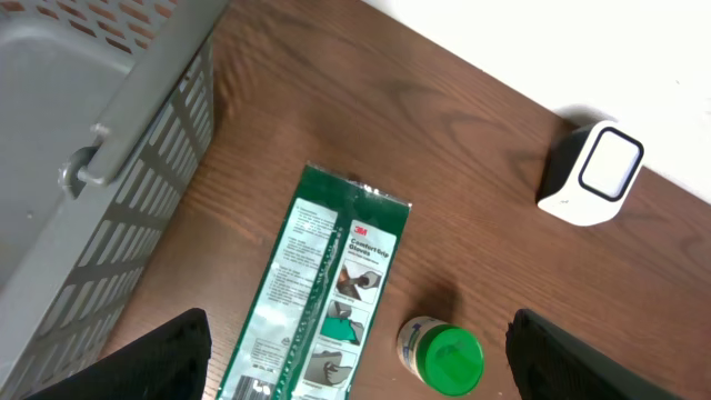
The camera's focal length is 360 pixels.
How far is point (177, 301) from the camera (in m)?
0.380
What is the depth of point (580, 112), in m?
0.528
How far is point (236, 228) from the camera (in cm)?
40.6
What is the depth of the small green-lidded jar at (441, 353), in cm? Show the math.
Real size ~ 9.7 cm
Opposite edges: (402, 327), (479, 379)
Size in pixels = sqrt((479 - 402)**2 + (379 - 327)**2) = 93 px
Depth = focal length * real size / size in pixels = 360 * 9.7 / 93 = 37.5 cm
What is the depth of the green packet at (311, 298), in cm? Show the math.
Real size ~ 13.5 cm
Opposite edges: (261, 280), (372, 322)
Size in pixels = sqrt((372 - 261)**2 + (322 - 280)**2) = 119 px
Depth = focal length * real size / size in pixels = 360 * 13.5 / 119 = 40.8 cm
